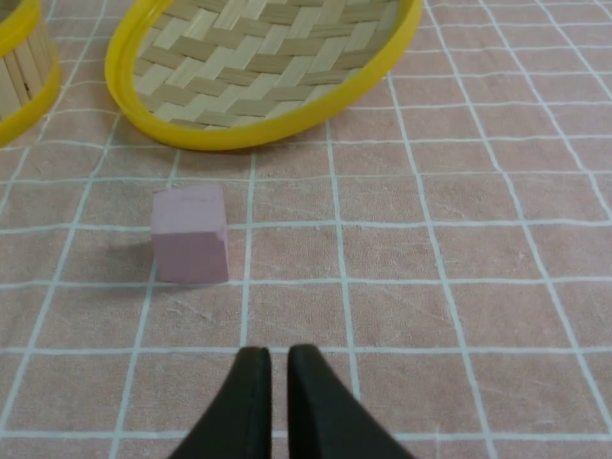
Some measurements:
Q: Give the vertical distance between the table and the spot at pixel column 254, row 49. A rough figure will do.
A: Its height is 2 centimetres.
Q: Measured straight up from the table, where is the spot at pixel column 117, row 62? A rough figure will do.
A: Its height is 2 centimetres.
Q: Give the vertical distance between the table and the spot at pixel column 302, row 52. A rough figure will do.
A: Its height is 3 centimetres.
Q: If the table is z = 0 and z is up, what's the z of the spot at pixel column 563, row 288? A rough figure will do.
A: Its height is 0 centimetres.
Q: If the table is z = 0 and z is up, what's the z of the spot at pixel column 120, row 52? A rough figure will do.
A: It's 2 centimetres up.
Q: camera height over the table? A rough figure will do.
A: The camera is at 21 centimetres.
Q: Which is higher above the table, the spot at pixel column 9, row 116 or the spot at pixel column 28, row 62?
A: It's the spot at pixel column 28, row 62.
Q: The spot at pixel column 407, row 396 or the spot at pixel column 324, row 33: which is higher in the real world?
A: It's the spot at pixel column 324, row 33.
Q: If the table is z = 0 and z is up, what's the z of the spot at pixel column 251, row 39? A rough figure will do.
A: Its height is 2 centimetres.
